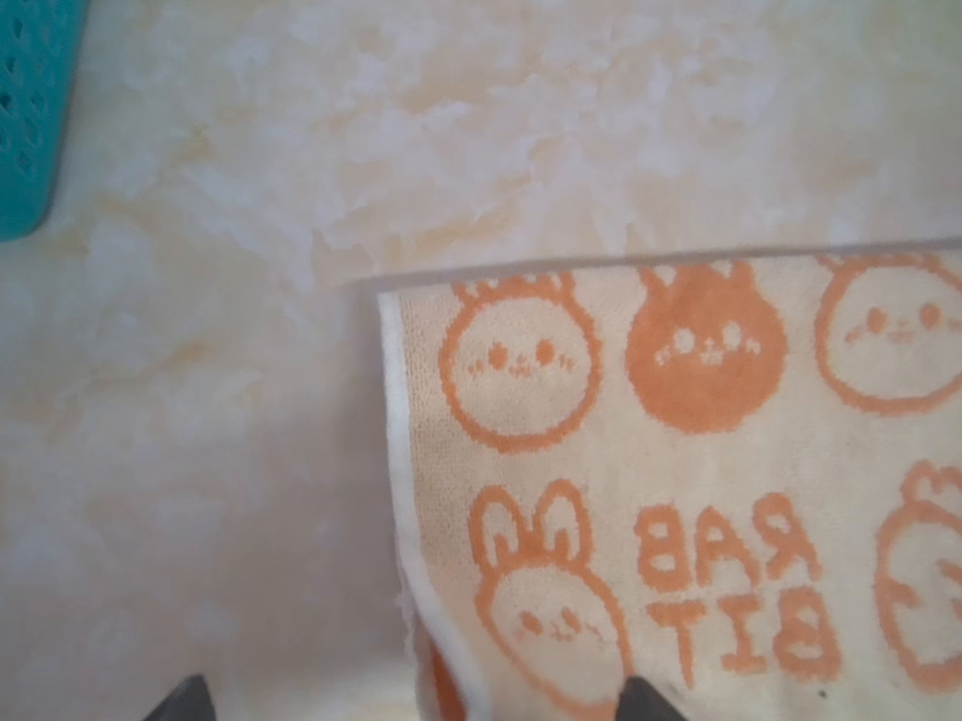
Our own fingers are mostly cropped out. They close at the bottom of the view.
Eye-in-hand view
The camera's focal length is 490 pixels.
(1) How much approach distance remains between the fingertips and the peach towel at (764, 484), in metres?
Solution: 0.066 m in the pointing direction.
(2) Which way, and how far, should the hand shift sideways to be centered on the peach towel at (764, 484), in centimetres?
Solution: 11.2 cm to the right, approximately.
